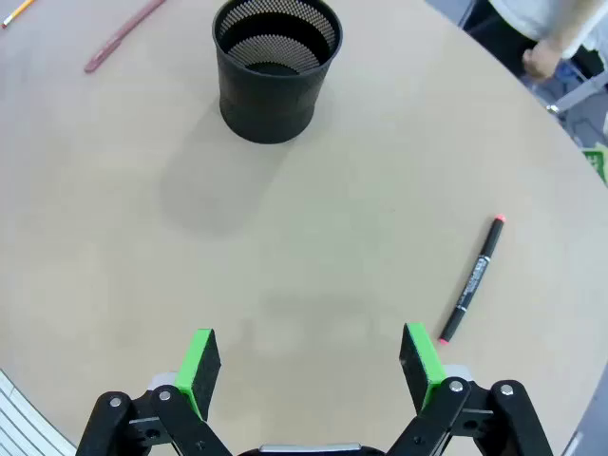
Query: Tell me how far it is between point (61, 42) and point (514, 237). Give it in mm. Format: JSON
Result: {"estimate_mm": 521}
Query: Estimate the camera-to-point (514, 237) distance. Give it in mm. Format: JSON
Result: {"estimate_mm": 307}
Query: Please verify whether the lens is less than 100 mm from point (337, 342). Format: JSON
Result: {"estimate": false}
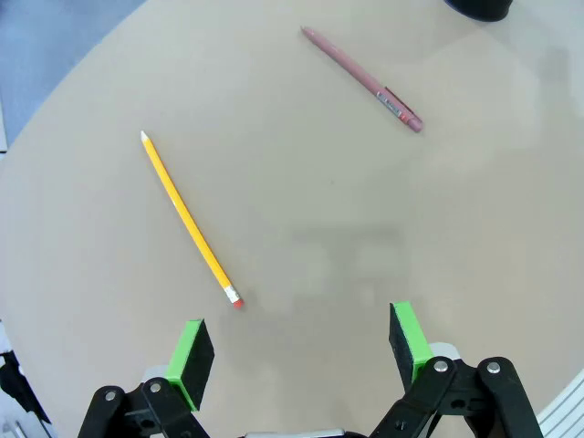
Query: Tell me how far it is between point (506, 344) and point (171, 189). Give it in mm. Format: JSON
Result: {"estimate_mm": 309}
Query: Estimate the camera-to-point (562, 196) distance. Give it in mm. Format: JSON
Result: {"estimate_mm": 219}
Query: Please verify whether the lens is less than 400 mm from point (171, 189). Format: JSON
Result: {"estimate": true}
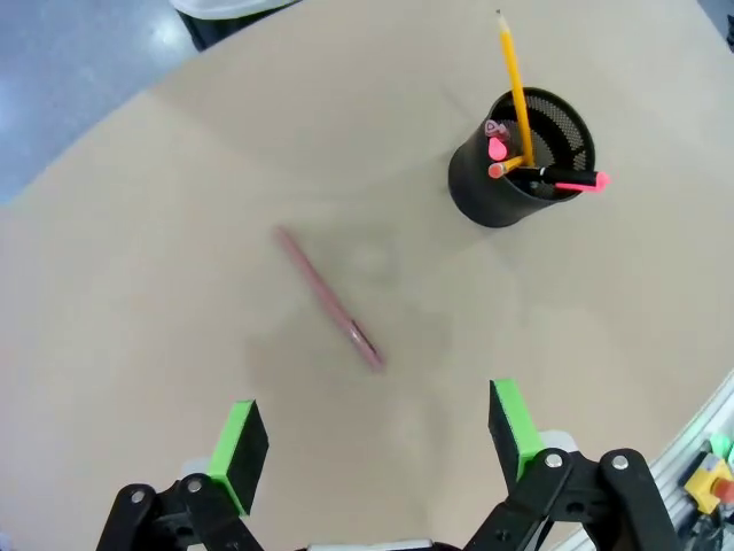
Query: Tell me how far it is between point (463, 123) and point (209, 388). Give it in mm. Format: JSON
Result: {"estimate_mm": 319}
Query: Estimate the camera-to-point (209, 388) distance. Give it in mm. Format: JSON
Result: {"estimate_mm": 325}
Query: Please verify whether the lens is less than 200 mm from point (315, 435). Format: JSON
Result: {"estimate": false}
